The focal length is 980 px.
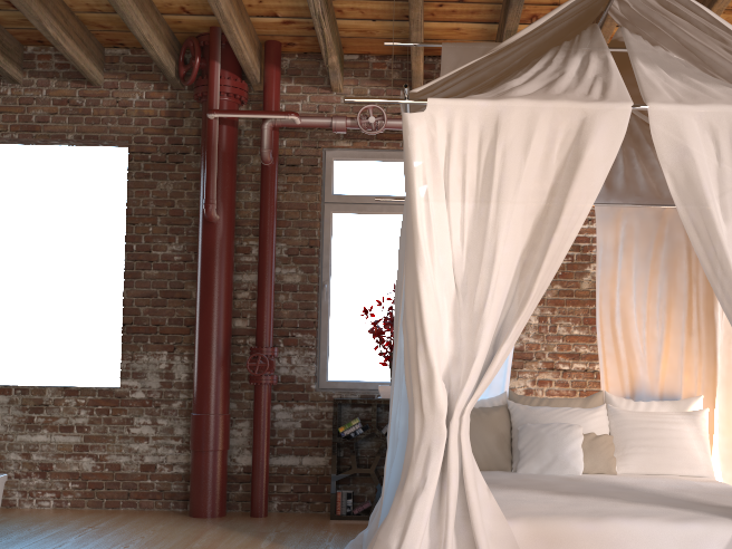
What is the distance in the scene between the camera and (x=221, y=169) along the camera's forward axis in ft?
23.2

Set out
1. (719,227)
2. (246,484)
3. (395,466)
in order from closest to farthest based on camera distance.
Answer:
(719,227) → (395,466) → (246,484)

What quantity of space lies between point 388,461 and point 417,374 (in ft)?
5.23

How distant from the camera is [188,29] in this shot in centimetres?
709

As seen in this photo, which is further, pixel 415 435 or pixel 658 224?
pixel 658 224

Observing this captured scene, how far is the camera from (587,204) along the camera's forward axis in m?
3.74

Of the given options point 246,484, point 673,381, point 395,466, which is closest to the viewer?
point 395,466

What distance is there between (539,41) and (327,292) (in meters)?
3.55

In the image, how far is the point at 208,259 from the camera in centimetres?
702

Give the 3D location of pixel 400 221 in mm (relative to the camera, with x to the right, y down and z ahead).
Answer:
(255, -392, 7368)

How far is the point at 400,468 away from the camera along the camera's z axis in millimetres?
5414

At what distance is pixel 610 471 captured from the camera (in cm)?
532

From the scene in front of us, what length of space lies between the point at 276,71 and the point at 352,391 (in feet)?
7.76

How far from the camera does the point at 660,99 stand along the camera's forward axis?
12.2 ft

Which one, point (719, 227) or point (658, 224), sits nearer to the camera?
point (719, 227)

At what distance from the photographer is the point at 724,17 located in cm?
641

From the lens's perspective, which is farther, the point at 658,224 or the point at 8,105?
the point at 8,105

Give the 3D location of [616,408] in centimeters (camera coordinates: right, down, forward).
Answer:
(148, 79, 566)

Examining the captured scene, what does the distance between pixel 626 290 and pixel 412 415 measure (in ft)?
8.42

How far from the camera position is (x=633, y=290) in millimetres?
5832

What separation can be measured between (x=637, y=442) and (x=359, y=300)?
8.44 ft

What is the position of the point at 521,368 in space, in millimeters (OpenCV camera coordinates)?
(1141, 689, 7114)

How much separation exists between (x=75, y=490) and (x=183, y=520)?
993 mm
